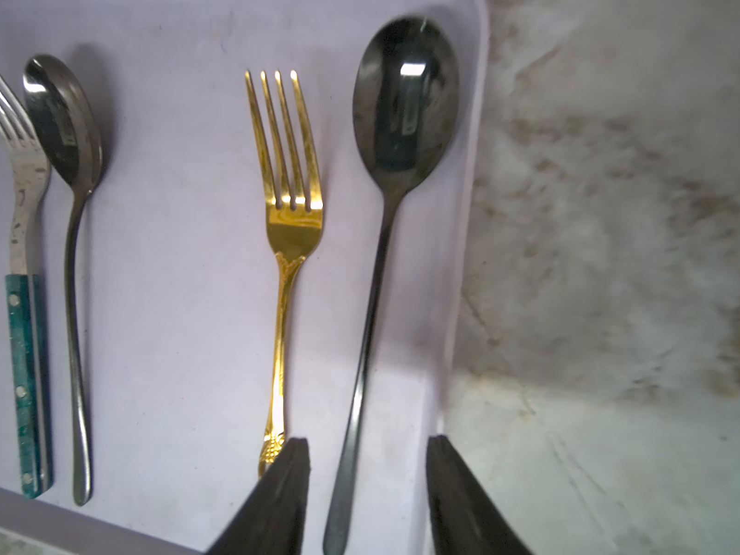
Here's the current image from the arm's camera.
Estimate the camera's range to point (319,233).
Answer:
13.6 cm.
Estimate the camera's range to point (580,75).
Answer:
11.6 cm.
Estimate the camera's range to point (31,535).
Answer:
16.9 cm.
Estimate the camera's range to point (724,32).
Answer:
10.8 cm.
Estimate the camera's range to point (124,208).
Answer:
15.5 cm.
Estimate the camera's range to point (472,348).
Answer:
13.0 cm.
